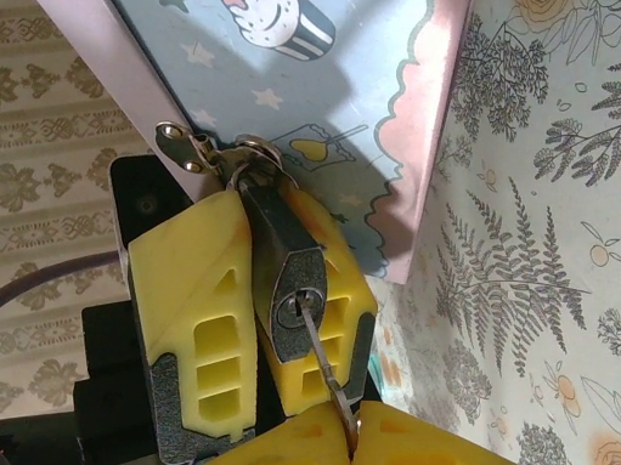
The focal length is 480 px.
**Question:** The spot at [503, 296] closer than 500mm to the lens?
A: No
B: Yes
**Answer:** B

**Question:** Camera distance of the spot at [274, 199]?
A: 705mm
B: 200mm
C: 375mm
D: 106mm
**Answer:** D

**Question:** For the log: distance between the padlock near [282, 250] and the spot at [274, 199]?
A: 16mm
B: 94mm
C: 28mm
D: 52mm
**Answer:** A

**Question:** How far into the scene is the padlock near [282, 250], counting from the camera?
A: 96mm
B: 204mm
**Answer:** A

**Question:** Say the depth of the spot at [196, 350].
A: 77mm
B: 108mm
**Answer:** B

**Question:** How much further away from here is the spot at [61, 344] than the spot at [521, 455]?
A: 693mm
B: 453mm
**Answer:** B

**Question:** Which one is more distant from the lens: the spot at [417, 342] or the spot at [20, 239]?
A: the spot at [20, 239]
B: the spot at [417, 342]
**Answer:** A

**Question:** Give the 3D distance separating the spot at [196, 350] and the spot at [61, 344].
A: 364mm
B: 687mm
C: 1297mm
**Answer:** B

